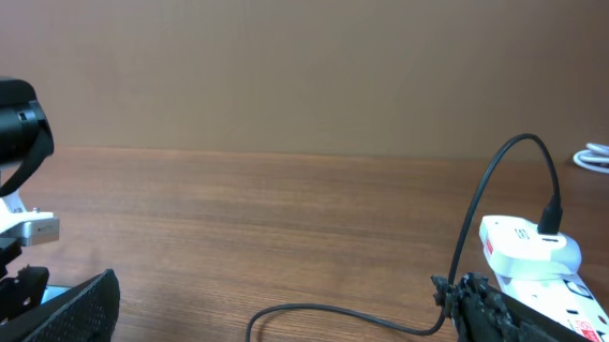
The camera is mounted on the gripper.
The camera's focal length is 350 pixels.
1. What depth does the camera see point (0,92) at (m)?
0.23
2. So is point (442,2) further from the camera than 0.3 m, would you say? Return a boolean.
True
3. What's the as-the-crow-flies distance from point (442,2) to point (25,143) (m)?
0.54
